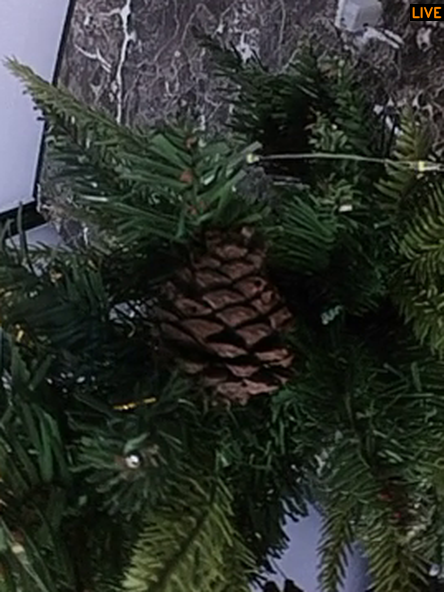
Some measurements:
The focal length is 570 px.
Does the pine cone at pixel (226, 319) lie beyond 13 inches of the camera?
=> no
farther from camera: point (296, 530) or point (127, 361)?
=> point (296, 530)
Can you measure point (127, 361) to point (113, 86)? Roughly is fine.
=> 20 inches
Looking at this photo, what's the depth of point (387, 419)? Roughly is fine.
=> 7 inches
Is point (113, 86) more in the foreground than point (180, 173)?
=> no
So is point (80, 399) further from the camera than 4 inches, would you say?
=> yes
